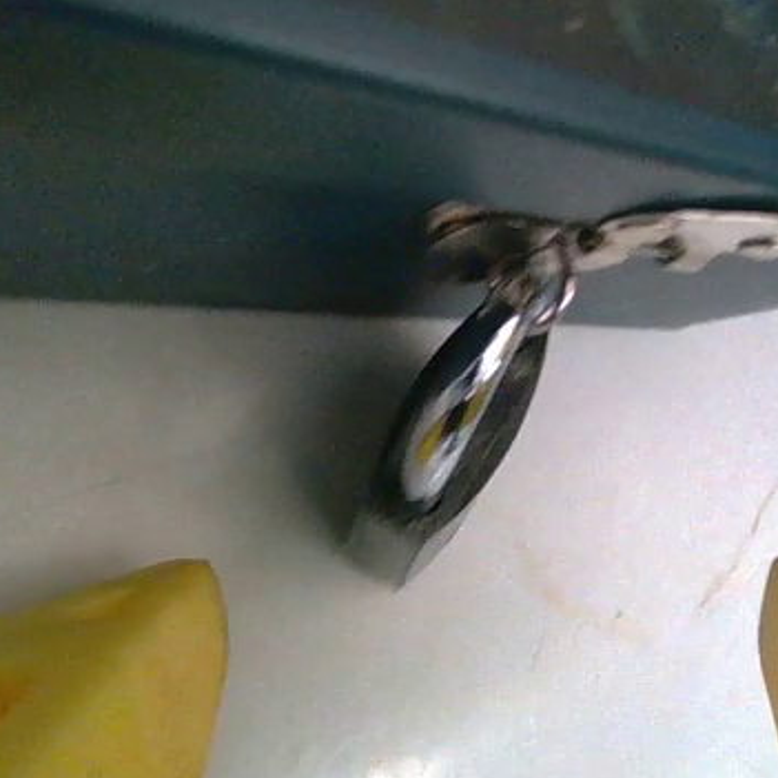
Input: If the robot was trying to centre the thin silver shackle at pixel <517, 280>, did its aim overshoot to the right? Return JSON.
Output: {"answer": "no"}
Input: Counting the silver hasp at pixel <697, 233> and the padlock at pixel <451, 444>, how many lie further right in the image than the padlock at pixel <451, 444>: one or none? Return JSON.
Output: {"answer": "one"}
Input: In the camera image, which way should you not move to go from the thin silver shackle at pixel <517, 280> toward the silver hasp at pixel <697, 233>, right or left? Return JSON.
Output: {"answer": "left"}
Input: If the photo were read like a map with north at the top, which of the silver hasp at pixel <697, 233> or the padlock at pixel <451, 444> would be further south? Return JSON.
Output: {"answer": "the padlock"}
